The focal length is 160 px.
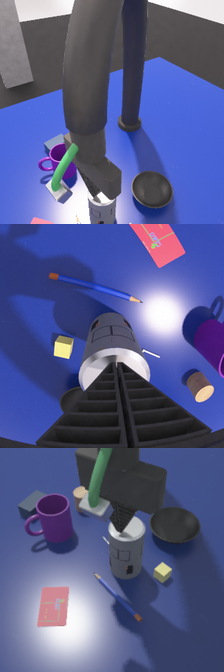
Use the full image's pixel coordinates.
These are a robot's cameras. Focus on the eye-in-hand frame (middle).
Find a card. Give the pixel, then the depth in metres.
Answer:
(157, 236), 0.191 metres

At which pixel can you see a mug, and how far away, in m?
[219, 341], 0.192 m

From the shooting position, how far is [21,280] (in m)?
0.206

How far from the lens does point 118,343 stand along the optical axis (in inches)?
5.27

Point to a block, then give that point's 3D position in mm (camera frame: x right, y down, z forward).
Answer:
[63, 346], at (-72, 16, 226)

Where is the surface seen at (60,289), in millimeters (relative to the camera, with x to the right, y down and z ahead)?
(-76, -70, 216)

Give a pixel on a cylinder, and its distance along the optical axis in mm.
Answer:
[199, 387], 254 mm

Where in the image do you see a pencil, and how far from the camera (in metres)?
(93, 286), 0.210 metres

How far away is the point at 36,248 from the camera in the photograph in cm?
18.8

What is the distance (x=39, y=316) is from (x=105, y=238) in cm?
15.7

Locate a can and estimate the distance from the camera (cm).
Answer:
(110,348), 12.5 cm

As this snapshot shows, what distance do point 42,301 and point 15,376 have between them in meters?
0.177

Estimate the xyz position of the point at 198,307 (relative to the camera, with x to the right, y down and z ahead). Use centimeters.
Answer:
(14.7, -4.9, 23.5)

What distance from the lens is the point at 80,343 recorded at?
0.828 feet

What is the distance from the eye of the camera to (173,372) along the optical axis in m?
0.285

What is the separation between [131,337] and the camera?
0.519 feet

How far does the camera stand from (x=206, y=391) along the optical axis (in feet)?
0.830

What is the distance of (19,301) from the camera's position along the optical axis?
21.8 cm

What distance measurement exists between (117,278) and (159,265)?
6.7cm
